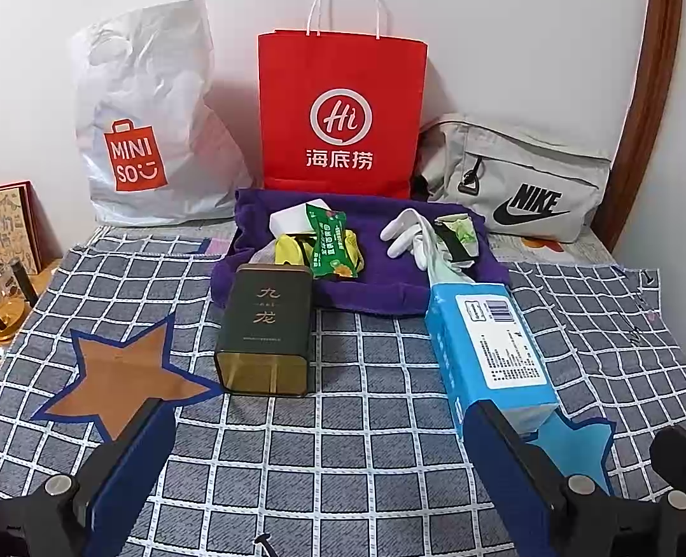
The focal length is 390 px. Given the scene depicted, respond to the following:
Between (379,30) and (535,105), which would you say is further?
(535,105)

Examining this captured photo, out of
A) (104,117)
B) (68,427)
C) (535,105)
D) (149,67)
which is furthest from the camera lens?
(535,105)

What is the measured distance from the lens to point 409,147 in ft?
1.78

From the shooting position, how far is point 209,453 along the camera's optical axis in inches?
11.29

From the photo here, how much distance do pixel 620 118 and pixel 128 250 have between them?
0.93 m

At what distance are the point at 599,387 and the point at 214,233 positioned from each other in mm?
536

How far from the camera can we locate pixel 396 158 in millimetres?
551

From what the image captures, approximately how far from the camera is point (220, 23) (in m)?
0.51

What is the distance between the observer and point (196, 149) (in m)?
0.46

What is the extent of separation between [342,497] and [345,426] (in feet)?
0.22

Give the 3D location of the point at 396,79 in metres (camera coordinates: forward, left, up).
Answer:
(0.478, -0.075, 0.269)

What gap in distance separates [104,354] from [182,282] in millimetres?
135

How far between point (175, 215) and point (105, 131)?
6.35 inches

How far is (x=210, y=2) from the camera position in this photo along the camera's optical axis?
0.48m

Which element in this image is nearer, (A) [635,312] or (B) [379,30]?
(A) [635,312]

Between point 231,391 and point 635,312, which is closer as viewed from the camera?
point 231,391

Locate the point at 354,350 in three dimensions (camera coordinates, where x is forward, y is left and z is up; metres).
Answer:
(0.394, -0.012, -0.073)

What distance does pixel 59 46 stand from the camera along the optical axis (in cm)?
47.5

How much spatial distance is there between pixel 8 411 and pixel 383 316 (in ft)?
1.39

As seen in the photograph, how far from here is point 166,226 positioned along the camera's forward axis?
0.54m

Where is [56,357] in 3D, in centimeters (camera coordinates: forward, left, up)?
(33.2, 30.6, -8.1)

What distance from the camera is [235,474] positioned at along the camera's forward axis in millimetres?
276

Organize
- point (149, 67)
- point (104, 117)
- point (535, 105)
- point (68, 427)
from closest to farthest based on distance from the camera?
point (68, 427) → point (149, 67) → point (104, 117) → point (535, 105)
